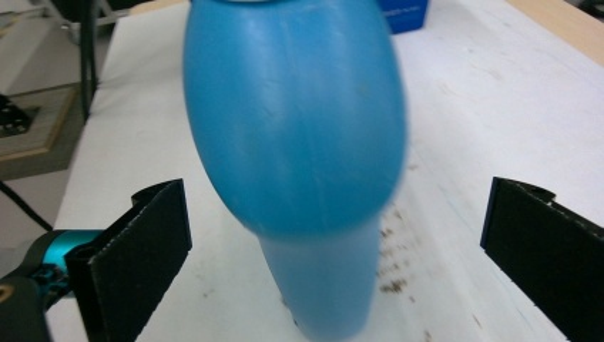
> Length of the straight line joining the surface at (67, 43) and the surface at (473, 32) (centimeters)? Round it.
219 centimeters.
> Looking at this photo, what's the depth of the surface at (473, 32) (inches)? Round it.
14 inches.
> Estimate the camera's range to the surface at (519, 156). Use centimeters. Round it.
24 centimeters.
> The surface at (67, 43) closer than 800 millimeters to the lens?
No.
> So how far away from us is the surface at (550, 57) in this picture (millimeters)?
303 millimeters.
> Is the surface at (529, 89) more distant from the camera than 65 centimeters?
No.
